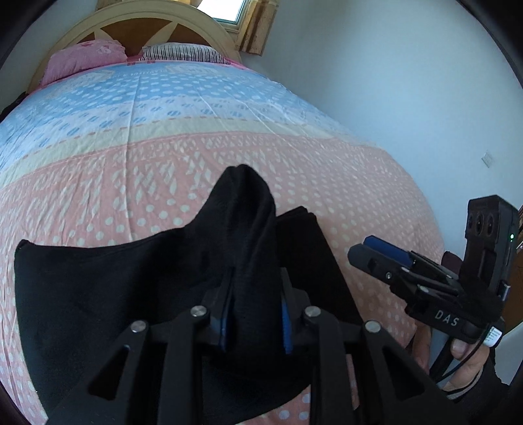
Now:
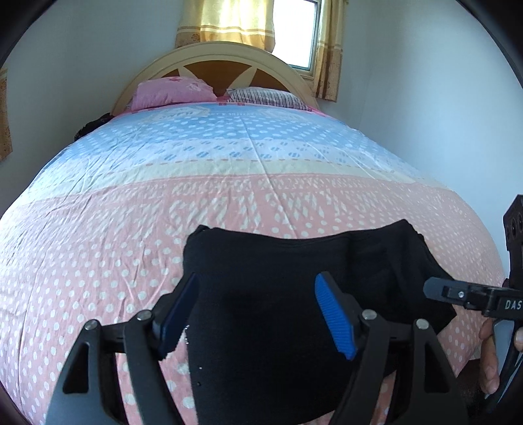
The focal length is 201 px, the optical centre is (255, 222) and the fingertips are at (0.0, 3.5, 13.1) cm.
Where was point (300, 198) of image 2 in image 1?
[154, 170]
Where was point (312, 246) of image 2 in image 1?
[108, 257]
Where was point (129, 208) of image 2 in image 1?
[2, 217]
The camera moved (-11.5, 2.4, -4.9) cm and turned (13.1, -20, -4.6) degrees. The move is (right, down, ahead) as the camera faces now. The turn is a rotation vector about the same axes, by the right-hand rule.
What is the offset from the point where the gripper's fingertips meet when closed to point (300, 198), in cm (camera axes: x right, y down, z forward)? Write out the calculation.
Same point in image 1: (154, 170)
Lens distortion: too large to triangulate
Depth by eye ≈ 32.9 cm
Right of the camera ≈ 7.6 cm
Down from the camera ≈ -4.1 cm
Offset = (right, down, depth) - fingertips = (7.6, -4.1, 32.9) - (0.0, 3.5, 13.1) = (7.6, -7.6, 19.8) cm
If I closed now, would that point be between the fingertips? no
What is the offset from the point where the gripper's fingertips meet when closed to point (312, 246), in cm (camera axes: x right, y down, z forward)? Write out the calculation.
Same point in image 1: (108, 257)
Lens distortion: too large to triangulate
Depth by eye ≈ 19.1 cm
Right of the camera ≈ 5.6 cm
Down from the camera ≈ 2.3 cm
Offset = (right, down, depth) - fingertips = (5.6, 2.3, 19.1) - (0.0, 3.5, 13.1) = (5.6, -1.2, 6.0) cm
If I closed now, would that point be between the fingertips? no
